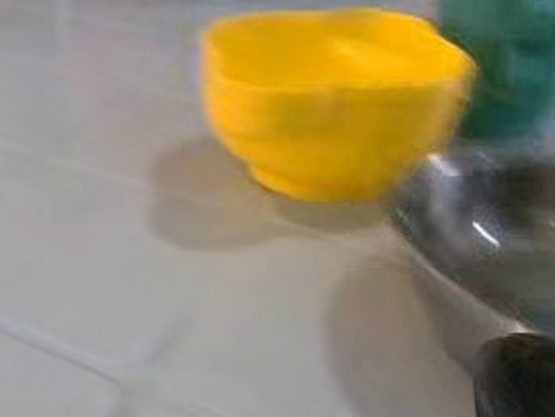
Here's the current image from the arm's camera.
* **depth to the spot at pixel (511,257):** 0.283 m
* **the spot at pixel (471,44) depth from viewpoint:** 0.377 m
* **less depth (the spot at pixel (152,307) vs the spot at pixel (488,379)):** The spot at pixel (488,379)
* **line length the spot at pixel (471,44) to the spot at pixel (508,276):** 0.140 m
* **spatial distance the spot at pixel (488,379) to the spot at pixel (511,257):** 0.190 m
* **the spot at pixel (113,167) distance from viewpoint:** 0.345 m
